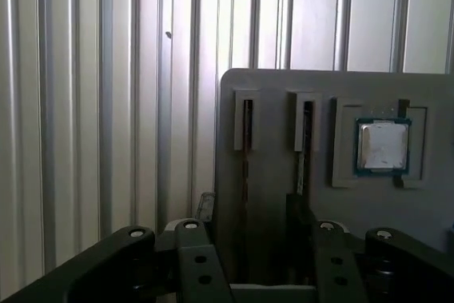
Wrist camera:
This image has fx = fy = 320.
Quick check: the small square silver chip at (382, 145) wider than 0.06 meters?
Answer: No
Kindly provide the distance between the grey parts tray at (276, 89) and the ram at (244, 161). Tell me briefly.
Answer: Estimated: 0.052 meters.
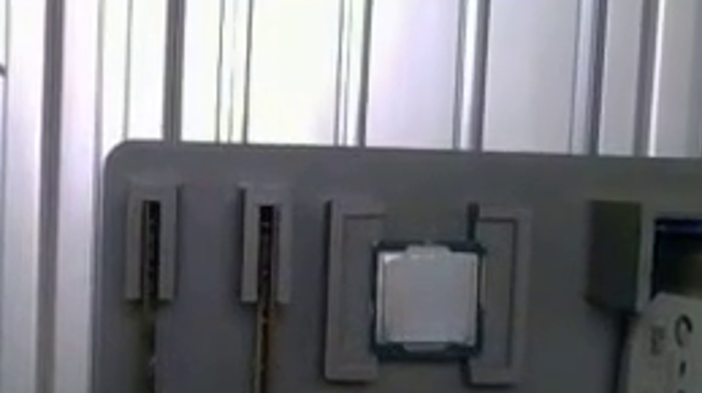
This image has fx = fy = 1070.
Quick check: the chip at (424, 296) wider than 0.08 meters?
Answer: No
